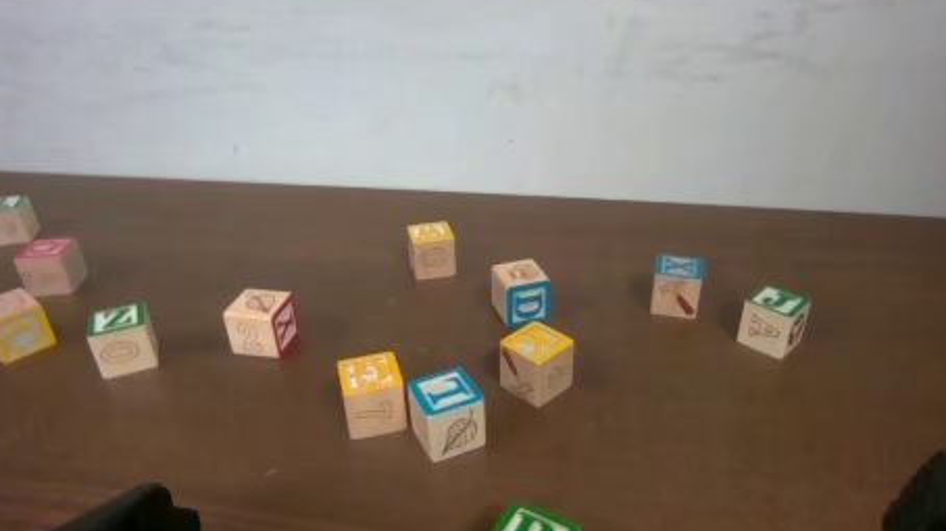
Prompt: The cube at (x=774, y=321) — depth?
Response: 40.5 cm

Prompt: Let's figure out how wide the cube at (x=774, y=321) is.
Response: 3.7 cm

